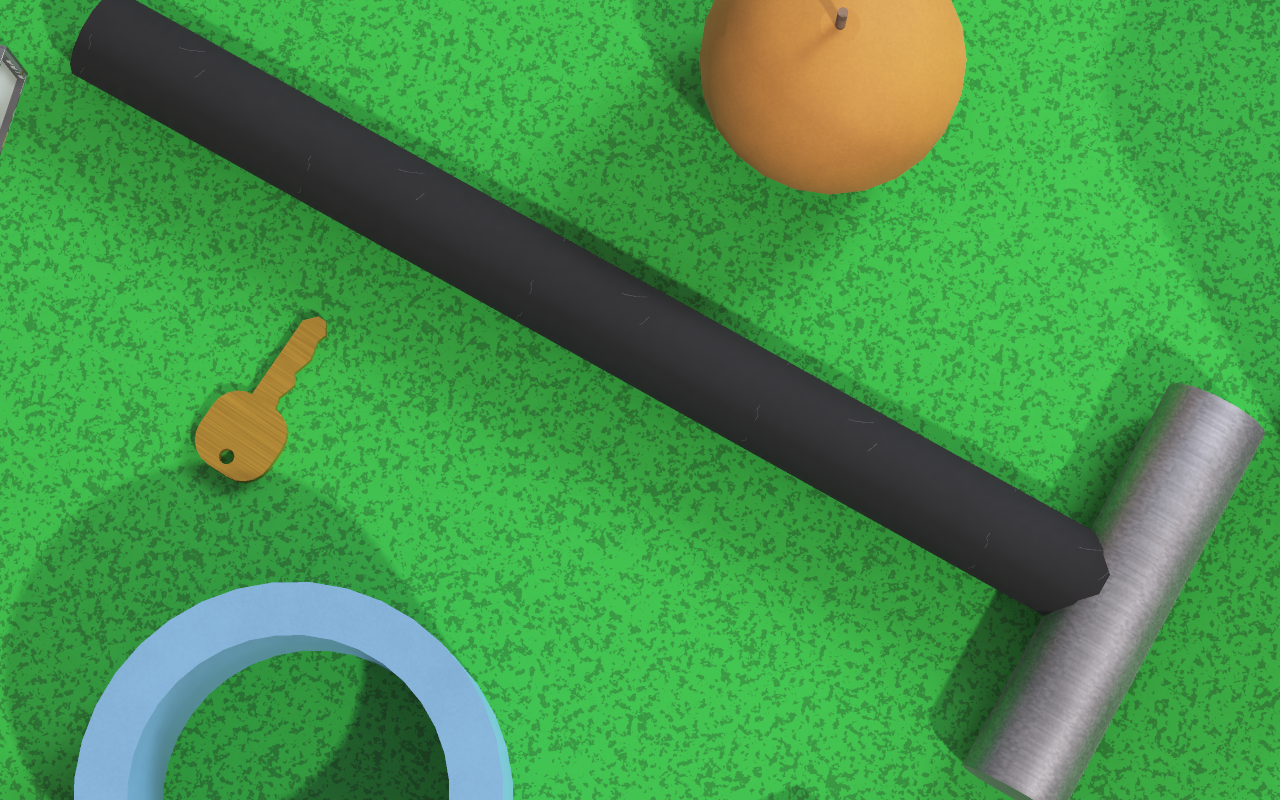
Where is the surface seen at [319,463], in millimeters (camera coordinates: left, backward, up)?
(82, -717, -16)

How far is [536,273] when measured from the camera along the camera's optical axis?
69.9cm

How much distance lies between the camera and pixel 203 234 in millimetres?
727

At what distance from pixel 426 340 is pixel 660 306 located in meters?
0.065

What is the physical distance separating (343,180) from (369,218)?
1.2 centimetres

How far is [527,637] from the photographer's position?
70.9cm

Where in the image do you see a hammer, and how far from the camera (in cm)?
(745,392), 69.4 cm

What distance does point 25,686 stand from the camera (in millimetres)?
708

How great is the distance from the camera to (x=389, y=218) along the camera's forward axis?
0.704m

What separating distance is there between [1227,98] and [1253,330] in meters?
0.062

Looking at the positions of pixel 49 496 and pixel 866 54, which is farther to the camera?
pixel 49 496

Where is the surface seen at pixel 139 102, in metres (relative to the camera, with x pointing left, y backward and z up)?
(0.128, -0.714, 0.076)

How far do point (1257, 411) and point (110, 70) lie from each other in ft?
1.008

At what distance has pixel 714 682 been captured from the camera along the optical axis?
70.7cm

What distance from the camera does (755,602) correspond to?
0.710 m

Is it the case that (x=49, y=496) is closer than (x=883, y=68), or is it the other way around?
(x=883, y=68)

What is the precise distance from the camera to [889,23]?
673mm
